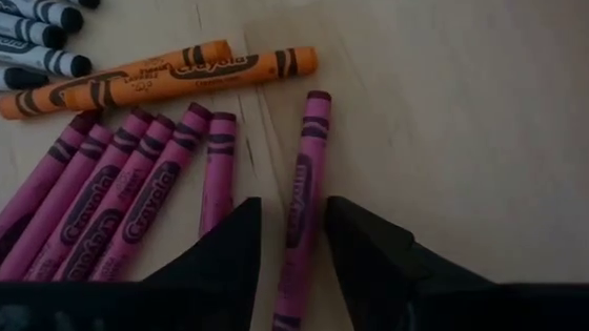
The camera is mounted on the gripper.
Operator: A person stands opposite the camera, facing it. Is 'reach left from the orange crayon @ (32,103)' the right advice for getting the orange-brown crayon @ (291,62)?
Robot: yes
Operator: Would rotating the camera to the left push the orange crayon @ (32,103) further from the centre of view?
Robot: no
